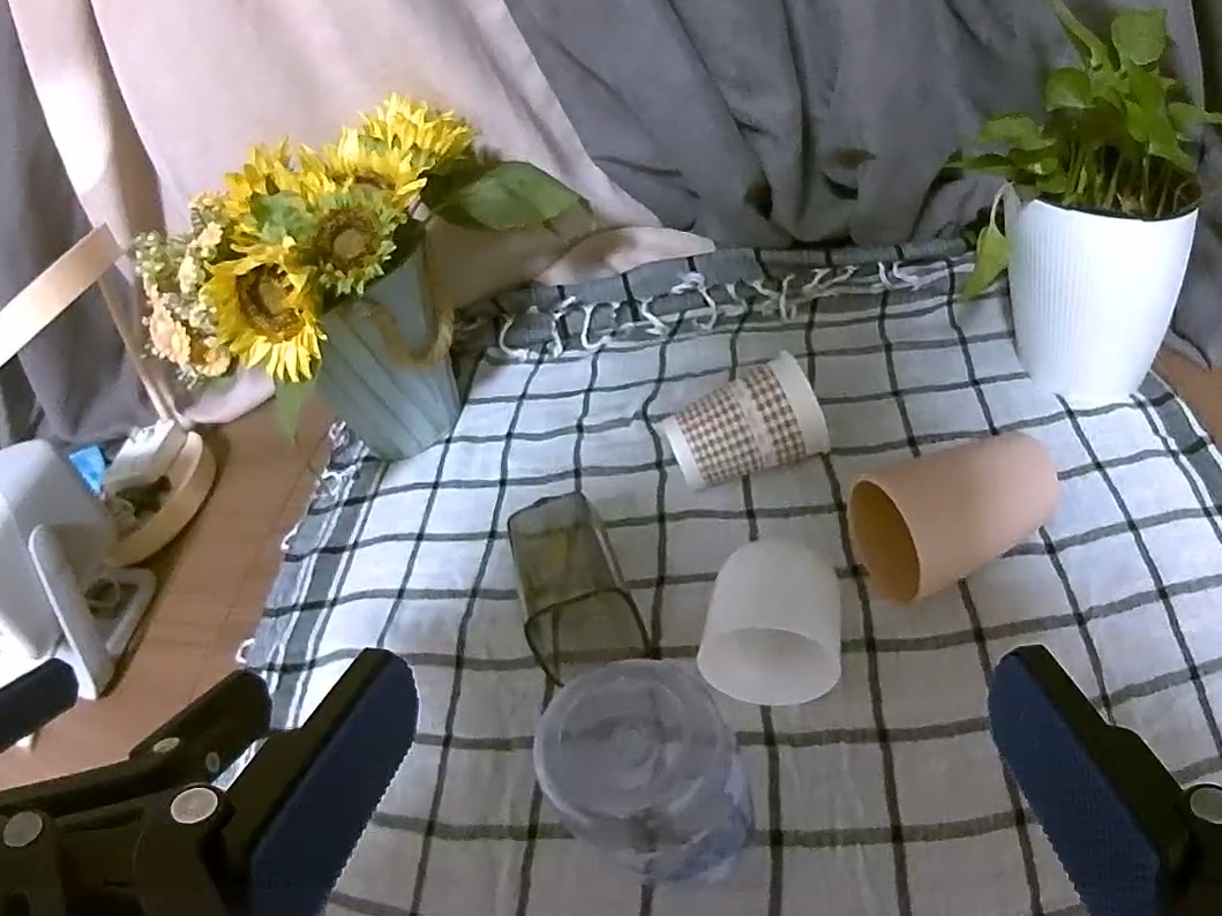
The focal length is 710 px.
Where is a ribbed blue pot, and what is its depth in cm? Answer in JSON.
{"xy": [391, 383], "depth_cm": 51.6}
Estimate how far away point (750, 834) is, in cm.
29.8
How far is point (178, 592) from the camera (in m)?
0.500
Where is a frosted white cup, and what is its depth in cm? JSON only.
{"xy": [773, 624], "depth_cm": 31.1}
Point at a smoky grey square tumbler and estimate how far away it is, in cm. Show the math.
Pixel: (575, 584)
Endpoints: (522, 604), (615, 569)
Size in pixels = sqrt((615 - 522)**2 + (604 - 569)**2) = 99 px
Real size ~ 5.0 cm
Depth = focal length * real size / size in pixels = 710 * 5.0 / 99 = 35.9 cm
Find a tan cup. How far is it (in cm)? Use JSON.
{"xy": [952, 515], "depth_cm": 34.2}
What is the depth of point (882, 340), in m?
0.565
